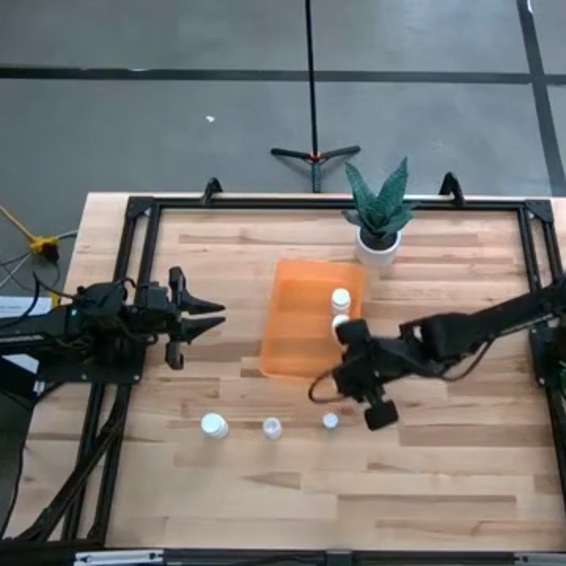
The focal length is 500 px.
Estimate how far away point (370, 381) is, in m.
0.795
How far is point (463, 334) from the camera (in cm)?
71.1
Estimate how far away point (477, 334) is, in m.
0.705
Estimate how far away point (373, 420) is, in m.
0.814
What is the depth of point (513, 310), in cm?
69.0
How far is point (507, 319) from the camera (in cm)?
69.1
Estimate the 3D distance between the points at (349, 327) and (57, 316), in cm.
50.2
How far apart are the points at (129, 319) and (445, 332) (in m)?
0.528
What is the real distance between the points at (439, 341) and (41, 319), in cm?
66.9
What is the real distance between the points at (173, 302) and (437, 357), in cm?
46.8
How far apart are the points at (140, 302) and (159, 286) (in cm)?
5.8
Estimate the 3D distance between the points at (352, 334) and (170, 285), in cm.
33.8
